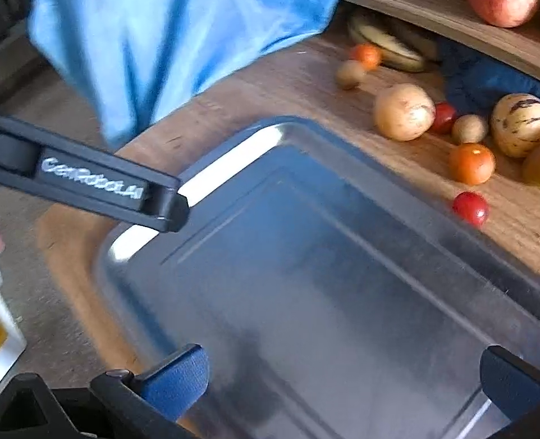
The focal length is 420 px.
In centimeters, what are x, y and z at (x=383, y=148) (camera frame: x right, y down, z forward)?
(8.9, -5.8, 32.4)

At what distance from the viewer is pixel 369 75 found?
15.23 inches

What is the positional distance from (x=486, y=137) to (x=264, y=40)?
239mm

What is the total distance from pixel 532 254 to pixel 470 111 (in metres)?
0.14

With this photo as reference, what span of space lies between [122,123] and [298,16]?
216 mm

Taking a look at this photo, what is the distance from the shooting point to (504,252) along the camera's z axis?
0.23 metres

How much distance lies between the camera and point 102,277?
0.923 feet

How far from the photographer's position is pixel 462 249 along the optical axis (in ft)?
0.81

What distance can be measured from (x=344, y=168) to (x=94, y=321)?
21.5cm

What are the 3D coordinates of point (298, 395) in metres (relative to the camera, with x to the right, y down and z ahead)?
(0.014, 0.099, 0.223)

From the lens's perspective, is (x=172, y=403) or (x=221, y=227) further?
(x=221, y=227)

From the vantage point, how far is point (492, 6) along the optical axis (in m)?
0.28

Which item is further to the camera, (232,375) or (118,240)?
(118,240)

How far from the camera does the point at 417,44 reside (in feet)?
1.24

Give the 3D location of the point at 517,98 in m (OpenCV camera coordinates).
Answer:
(0.183, -0.096, 0.269)

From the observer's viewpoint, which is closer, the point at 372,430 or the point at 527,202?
the point at 372,430

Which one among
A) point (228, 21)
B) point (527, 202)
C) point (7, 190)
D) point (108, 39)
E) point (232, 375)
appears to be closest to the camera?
point (232, 375)

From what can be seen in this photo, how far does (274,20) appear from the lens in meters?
0.40

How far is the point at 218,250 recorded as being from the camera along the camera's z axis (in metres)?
0.29

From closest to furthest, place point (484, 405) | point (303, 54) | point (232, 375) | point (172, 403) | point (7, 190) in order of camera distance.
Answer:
1. point (172, 403)
2. point (484, 405)
3. point (232, 375)
4. point (303, 54)
5. point (7, 190)

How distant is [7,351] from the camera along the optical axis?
106.5 cm

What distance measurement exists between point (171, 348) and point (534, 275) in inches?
9.12

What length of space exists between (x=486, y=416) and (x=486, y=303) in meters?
0.07
